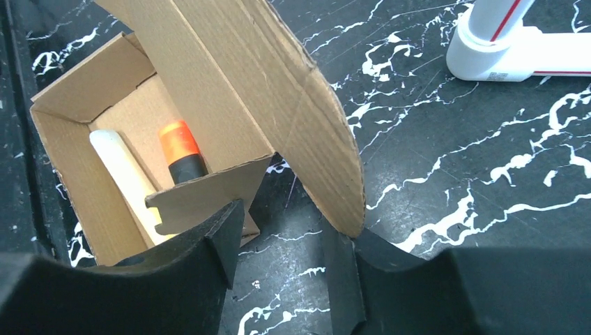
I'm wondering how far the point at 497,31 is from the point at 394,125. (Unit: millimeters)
85
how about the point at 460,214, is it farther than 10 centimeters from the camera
yep
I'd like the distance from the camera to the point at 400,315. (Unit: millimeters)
52
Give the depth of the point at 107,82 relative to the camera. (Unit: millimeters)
261
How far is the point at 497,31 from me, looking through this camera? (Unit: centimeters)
16.0
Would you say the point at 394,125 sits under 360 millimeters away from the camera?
yep
